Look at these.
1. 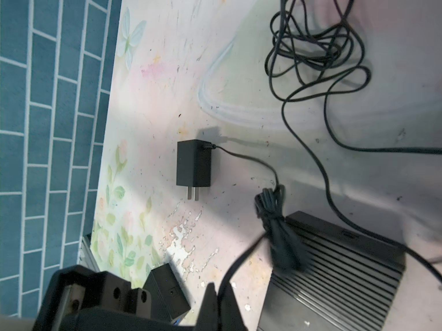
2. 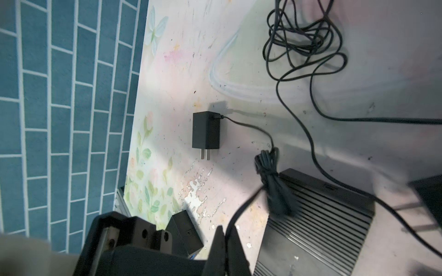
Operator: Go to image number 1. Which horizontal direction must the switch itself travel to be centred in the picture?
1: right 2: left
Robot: 2: left
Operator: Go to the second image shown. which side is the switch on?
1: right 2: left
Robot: 1: right
